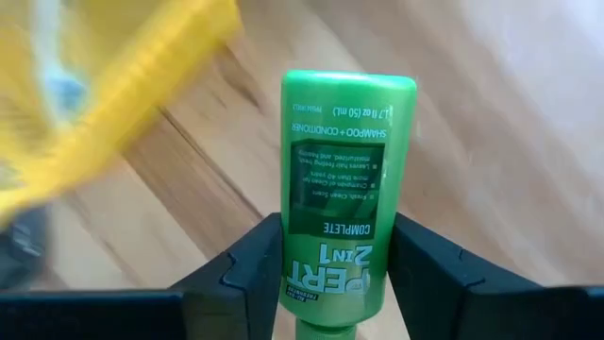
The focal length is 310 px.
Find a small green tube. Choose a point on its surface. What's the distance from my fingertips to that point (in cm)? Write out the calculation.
Where the fingertips would meet: pixel (338, 222), depth ~ 10.9 cm
Small green tube: pixel (346, 110), depth ~ 7.8 cm
Ahead = object depth - fingertip depth = 7.8 - 10.9 = -3.1 cm
Right of the fingertips ~ -0.1 cm
Down from the fingertips ~ -3.4 cm
Distance = sqrt(ahead**2 + right**2 + down**2) = sqrt((-3.1)**2 + (-0.1)**2 + (-3.4)**2) = 4.6 cm
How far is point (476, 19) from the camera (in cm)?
14.4
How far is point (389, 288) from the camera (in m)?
0.166
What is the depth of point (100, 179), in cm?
18.1
